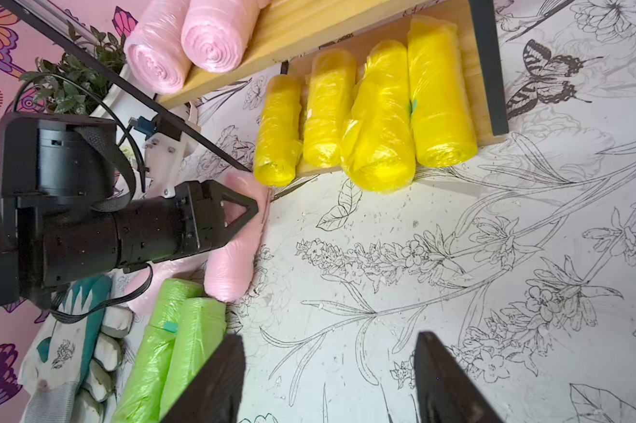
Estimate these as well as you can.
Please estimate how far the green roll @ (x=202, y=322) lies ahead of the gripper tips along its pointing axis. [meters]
0.173

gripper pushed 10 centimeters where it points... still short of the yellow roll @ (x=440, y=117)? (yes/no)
yes

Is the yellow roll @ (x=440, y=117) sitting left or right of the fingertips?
right

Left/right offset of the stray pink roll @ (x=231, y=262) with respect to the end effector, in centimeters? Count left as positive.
11.0

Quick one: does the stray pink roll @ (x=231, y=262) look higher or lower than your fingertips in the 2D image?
higher

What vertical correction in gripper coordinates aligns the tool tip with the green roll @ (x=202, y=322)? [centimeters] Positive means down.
19.9

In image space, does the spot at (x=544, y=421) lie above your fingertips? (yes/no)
no

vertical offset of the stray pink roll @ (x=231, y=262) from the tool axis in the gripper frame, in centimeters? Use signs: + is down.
16.2

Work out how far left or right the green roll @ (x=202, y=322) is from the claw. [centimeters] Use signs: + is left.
13.3

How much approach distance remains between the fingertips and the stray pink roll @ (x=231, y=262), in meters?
0.217

